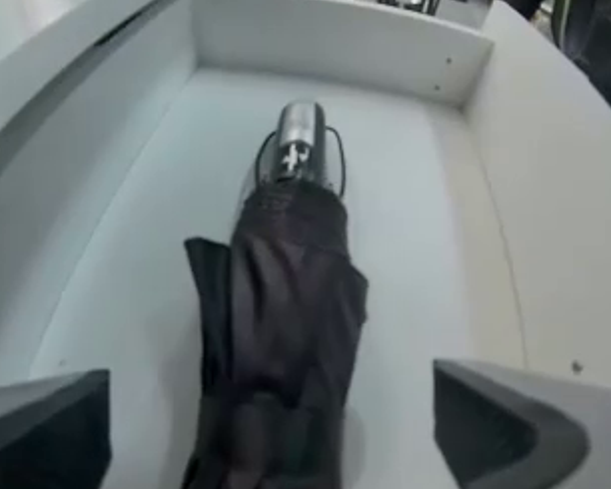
Depth of the surface at <148, 28> from the viewer, in cm? Tell me briefly. Looks like 16.5 centimeters.
How far does the camera sit from the open drawer near <338, 50>, in cm? Tell me briefly. Close to 24.5 centimeters.
How much distance separates the camera from the surface at <384, 336>, in cm? Answer in a sentence. The depth is 16.0 centimeters.
How far does the surface at <80, 352> lie from the point of view of this shot, in cm? Tell me briefly. 13.0 centimeters or so.
Is it more than 23 centimeters from the camera to the surface at <492, 322>? Yes or no? No
